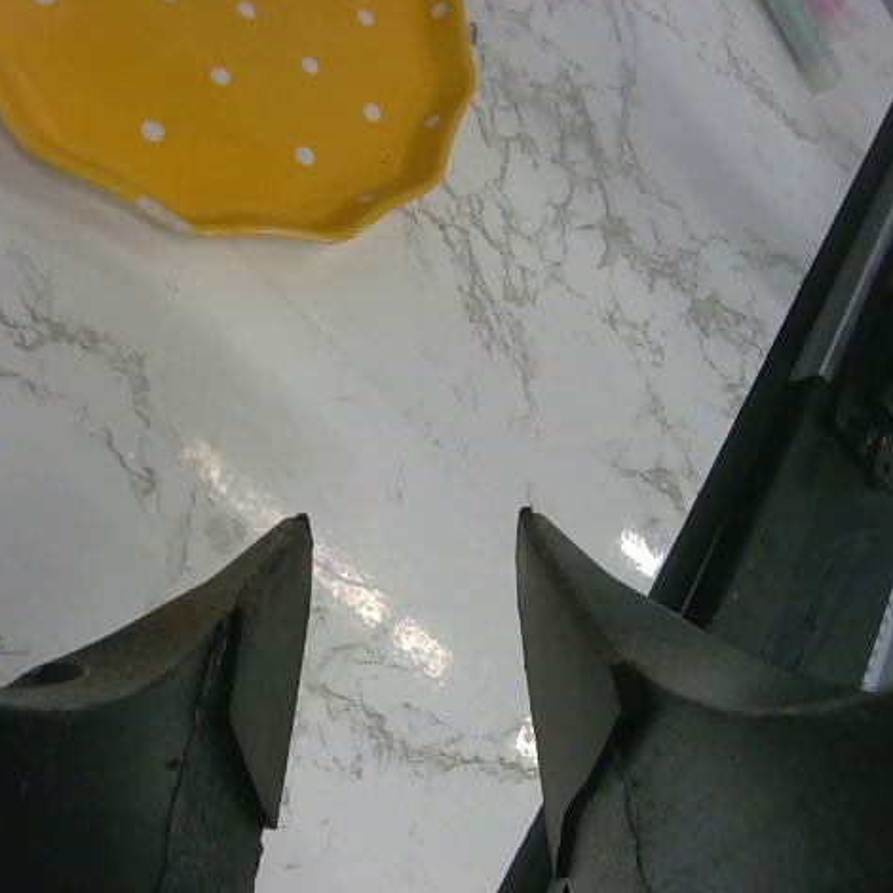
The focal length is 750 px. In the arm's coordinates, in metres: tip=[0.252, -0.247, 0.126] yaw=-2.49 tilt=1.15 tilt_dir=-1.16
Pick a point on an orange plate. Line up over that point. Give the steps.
Orange plate: pixel (200, 95)
Where the gripper would land: (253, 559)
Error right in the image ≈ -0.031 m
Error up in the image ≈ 0.156 m
Image right, in the arm's axes = (cos(yaw), sin(yaw)) = (cos(-2.49), sin(-2.49)) = (-0.795, -0.606)
Image up, in the arm's axes = (-sin(yaw), cos(yaw)) = (0.606, -0.795)
Move = error right · image right + error up · image up = -0.031 · (-0.795, -0.606) + 0.156 · (0.606, -0.795) = (0.119, -0.105) m
Goal = tip + move = (0.252, -0.247) + (0.119, -0.105) = (0.371, -0.352) m
Length of the move = √(0.119² + (-0.105)²) = 0.159 m
Lined up before moving (within 0.02 m)? 0.159 ≥ 0.02, so no
